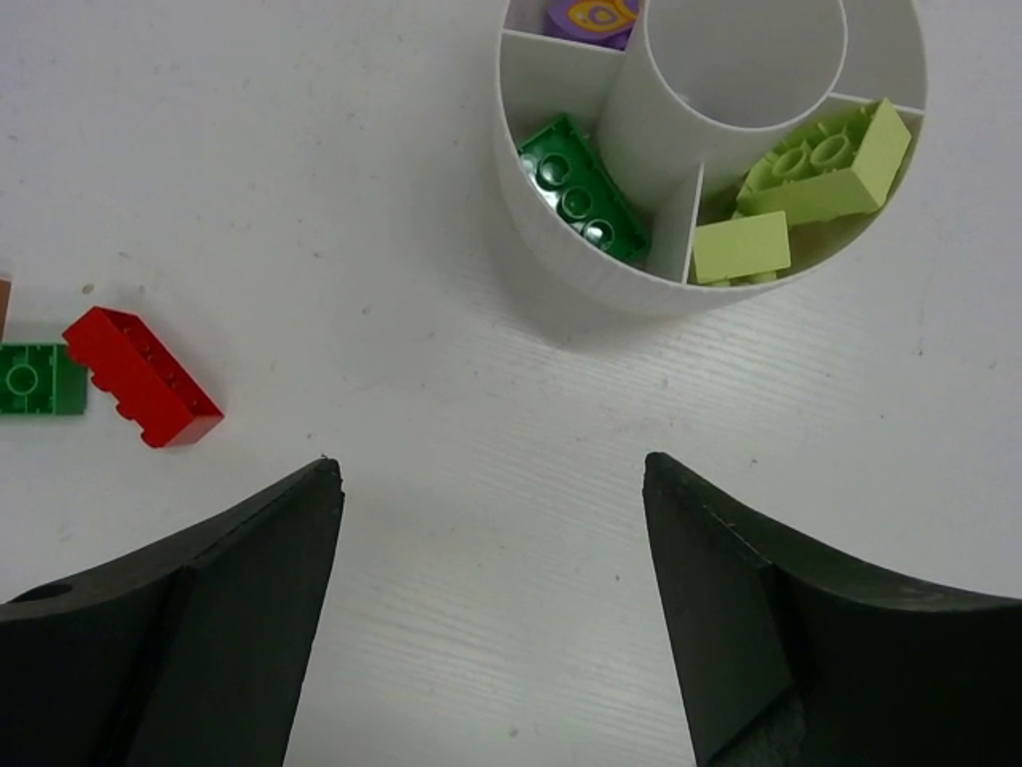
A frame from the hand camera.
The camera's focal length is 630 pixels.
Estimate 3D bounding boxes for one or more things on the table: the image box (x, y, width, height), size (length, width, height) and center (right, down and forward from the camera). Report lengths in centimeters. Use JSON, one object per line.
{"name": "red toy brick", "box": [64, 307, 160, 140], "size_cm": [6.7, 2.8, 3.2], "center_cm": [-15.7, -0.2, 27.6]}

